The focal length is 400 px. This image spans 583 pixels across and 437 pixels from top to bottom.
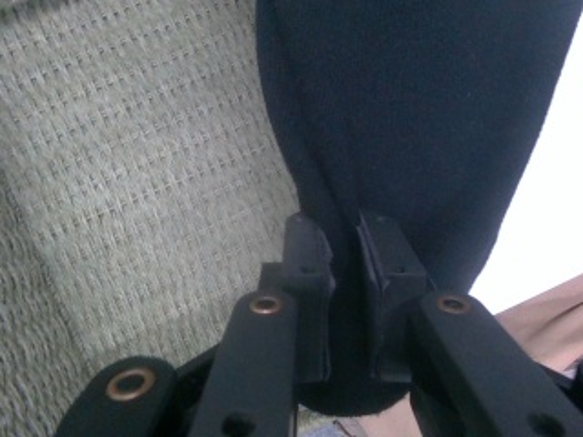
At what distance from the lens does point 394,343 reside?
83 mm

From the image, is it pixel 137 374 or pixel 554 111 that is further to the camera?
pixel 554 111

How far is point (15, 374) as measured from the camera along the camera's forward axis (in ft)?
0.877

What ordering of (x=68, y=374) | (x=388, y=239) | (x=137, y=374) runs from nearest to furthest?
(x=137, y=374) → (x=388, y=239) → (x=68, y=374)

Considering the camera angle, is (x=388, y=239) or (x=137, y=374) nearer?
(x=137, y=374)

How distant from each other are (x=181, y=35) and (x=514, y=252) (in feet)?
1.192

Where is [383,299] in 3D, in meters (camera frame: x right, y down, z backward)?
(0.019, 0.017, -0.081)

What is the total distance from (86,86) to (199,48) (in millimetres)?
101

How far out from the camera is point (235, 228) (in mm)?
349

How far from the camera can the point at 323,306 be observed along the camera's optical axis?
3.28 inches

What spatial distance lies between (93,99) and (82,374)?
23.2 cm

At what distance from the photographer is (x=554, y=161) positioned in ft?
1.216

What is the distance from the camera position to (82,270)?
0.342 meters

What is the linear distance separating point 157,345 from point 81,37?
0.271 m

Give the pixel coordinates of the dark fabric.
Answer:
(405, 137)

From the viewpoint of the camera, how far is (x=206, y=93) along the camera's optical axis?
345mm

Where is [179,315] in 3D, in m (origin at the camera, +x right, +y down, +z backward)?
(-0.098, 0.085, -0.347)

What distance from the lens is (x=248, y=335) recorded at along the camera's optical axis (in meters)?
0.065
